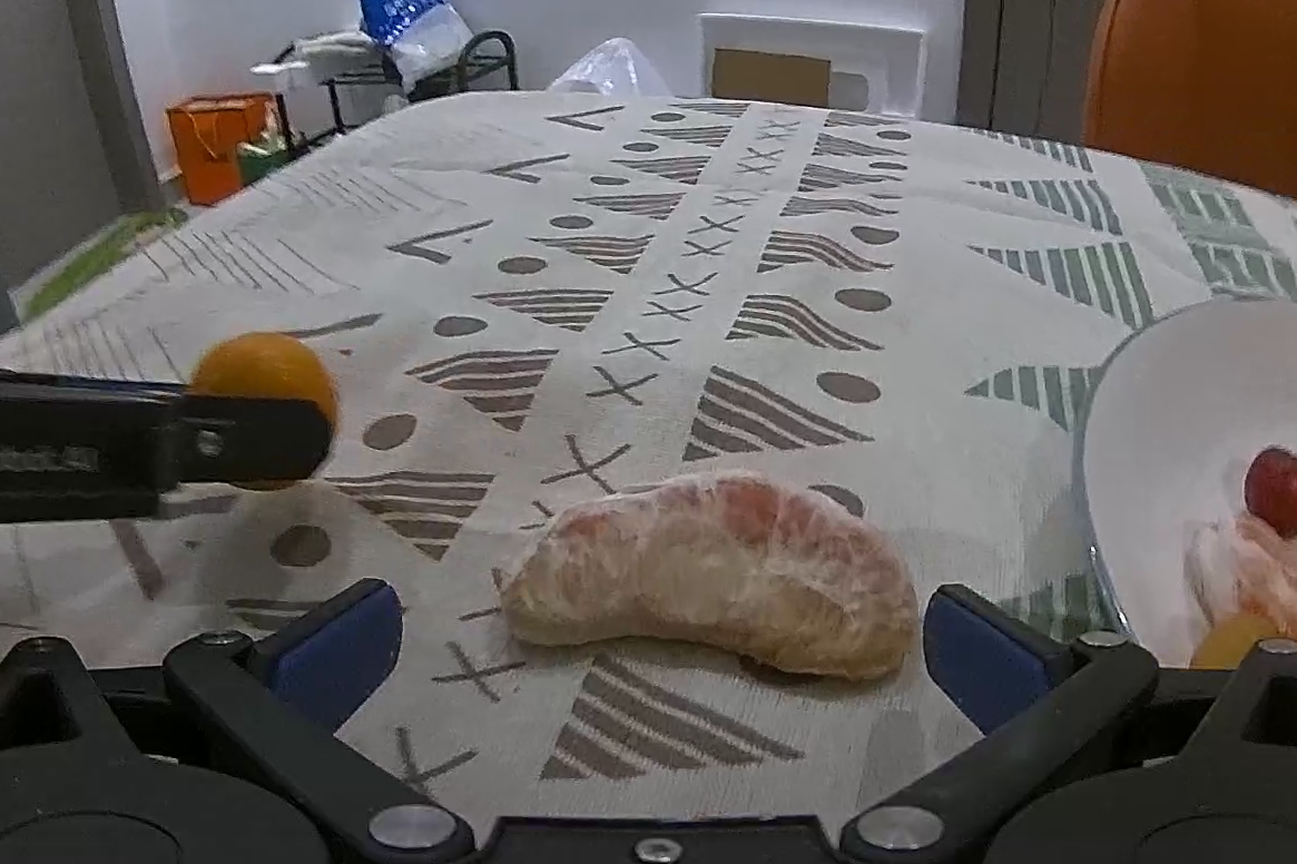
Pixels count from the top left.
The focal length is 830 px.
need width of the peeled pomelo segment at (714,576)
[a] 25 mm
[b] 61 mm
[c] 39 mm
c

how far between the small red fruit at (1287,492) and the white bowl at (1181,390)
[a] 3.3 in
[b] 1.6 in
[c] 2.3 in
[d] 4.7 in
b

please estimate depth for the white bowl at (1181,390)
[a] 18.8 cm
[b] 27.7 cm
a

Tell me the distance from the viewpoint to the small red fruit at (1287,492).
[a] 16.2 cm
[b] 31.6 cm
a

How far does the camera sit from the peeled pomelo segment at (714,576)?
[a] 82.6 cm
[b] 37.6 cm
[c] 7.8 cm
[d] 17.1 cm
d

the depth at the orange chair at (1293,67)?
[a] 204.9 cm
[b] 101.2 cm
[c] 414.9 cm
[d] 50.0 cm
d

